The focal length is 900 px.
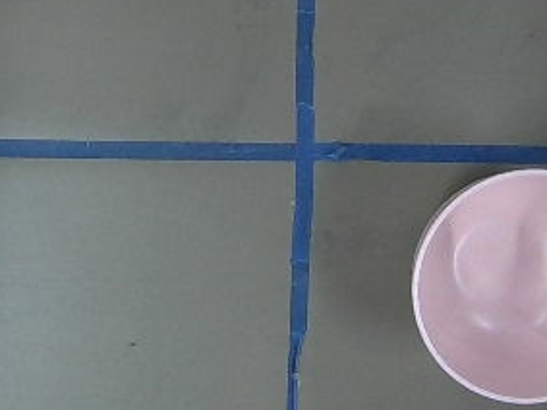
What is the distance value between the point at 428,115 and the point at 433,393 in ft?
0.520

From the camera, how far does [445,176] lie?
0.498 meters

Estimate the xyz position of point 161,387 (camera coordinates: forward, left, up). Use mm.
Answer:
(508, 63, -101)

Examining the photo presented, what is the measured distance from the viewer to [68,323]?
0.499 m

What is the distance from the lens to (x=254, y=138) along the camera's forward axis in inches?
19.16

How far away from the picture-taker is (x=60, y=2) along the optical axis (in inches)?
18.40

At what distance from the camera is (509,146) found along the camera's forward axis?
0.497 meters

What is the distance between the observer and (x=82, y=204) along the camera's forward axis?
1.599ft

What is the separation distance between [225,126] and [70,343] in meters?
0.147

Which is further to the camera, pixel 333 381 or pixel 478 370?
pixel 333 381

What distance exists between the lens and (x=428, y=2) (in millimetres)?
479

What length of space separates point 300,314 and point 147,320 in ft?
0.278

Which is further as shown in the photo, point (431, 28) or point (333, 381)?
point (333, 381)

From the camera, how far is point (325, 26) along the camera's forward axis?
18.82 inches

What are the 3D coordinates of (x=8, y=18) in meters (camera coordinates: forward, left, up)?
(0.467, 0.140, 0.099)

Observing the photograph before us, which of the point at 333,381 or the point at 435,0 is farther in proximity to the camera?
the point at 333,381

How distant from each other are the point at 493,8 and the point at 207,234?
0.198 m

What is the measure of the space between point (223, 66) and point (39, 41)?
0.099 m

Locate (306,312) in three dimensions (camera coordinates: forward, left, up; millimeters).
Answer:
(506, -18, -59)

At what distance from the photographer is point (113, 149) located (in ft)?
1.585

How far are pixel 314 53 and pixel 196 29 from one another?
0.212 feet
